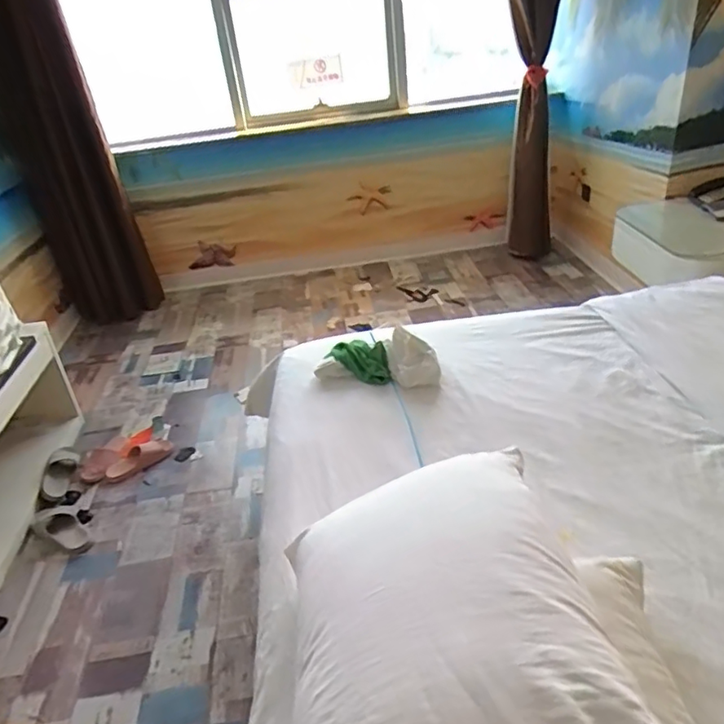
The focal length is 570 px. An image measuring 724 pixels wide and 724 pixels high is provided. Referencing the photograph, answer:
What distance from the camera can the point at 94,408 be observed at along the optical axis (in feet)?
6.97

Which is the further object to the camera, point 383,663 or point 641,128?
point 641,128

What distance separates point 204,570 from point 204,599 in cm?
8.6

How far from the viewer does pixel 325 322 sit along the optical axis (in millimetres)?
2616

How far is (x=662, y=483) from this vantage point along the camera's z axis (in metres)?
1.09

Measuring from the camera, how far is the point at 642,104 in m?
2.22

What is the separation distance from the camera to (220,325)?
109.40 inches

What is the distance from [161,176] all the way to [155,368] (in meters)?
0.88

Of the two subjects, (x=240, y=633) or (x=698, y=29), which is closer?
(x=240, y=633)

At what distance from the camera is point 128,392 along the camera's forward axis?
2256 millimetres

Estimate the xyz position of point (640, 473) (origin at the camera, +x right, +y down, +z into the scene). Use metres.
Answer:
(0.540, 0.216, 1.115)

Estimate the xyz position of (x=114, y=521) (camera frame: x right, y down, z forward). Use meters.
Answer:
(-0.752, 0.484, 1.747)

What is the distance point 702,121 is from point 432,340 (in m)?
1.36

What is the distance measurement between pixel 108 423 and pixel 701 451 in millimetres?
1885

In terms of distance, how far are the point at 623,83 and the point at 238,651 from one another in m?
2.42

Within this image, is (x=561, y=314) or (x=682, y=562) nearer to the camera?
(x=682, y=562)

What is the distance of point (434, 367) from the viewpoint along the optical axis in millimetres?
1428

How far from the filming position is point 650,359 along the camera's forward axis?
1.41 metres

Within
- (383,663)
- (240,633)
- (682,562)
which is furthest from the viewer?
(240,633)

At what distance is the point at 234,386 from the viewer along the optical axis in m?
2.31

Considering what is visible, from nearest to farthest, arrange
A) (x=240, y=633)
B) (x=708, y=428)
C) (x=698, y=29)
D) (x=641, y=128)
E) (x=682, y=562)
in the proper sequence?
1. (x=682, y=562)
2. (x=708, y=428)
3. (x=240, y=633)
4. (x=698, y=29)
5. (x=641, y=128)

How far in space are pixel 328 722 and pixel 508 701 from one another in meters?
0.17

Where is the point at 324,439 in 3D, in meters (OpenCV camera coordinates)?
(-0.087, 0.177, 1.324)
